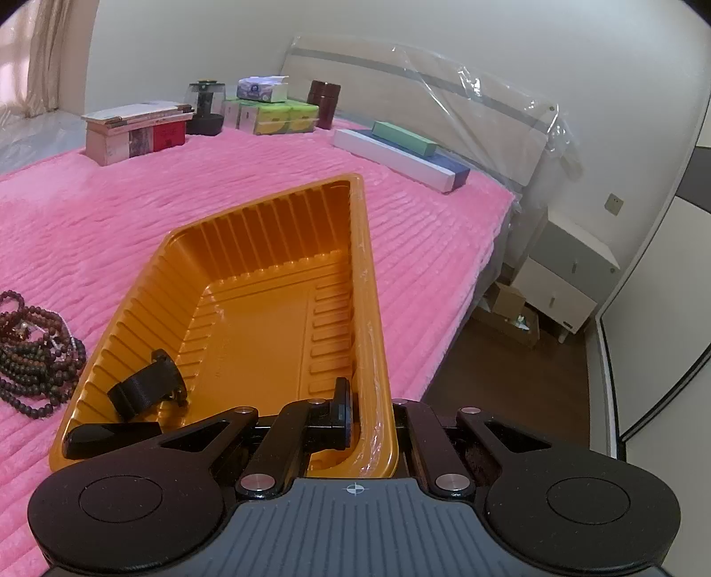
### How far is the spot at pixel column 589, row 342 located from the spot at pixel column 493, row 311, in millimeters? Roughly is fine.
649

### What's the distance to the spot at pixel column 162, row 105 from the camera position, in millimeters? Roughly is fine.
579

### what's the real distance the spot at pixel column 253, row 215 to the spot at pixel column 201, row 413
Measure in millimeters. Roughly is fine.
186

### distance from the spot at pixel column 146, row 224 to the spot at pixel column 162, row 105, in millimeters? Roughly is fine.
456

### From this vantage point, how far off is the spot at pixel column 146, row 224, in millimeters? Roughly is fine.
372

### Hey, which is nearer the camera, the spot at pixel column 144, row 94 or the spot at pixel column 589, row 342?
spot at pixel column 144, row 94

